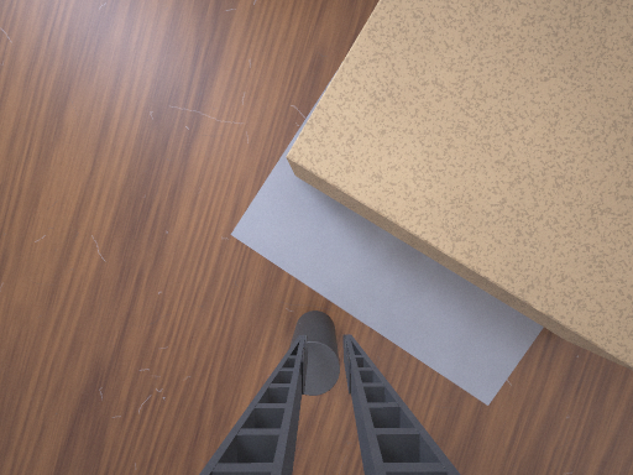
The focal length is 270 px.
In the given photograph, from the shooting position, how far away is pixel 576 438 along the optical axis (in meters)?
0.176

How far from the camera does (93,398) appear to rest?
183mm

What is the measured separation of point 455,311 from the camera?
6.87 inches

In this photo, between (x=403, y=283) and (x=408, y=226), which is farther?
(x=403, y=283)

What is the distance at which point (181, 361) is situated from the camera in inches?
7.12

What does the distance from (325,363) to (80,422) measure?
0.618ft

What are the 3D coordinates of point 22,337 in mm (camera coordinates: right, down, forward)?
(-202, 68, 183)

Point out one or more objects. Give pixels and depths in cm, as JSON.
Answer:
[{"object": "cylinder", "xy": [319, 351], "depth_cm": 12.8}, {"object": "box", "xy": [495, 151], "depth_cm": 12.6}]

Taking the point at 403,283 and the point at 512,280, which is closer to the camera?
the point at 512,280

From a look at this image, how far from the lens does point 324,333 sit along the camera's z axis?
0.465ft

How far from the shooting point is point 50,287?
0.596 ft

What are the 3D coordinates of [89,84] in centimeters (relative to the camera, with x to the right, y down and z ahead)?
(-15.1, -10.2, 17.7)

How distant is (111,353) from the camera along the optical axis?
0.182 m

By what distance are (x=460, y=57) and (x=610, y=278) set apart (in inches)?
4.99

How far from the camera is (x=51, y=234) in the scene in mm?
181

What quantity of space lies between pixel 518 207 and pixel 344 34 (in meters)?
0.149

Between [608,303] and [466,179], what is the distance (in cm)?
9.0
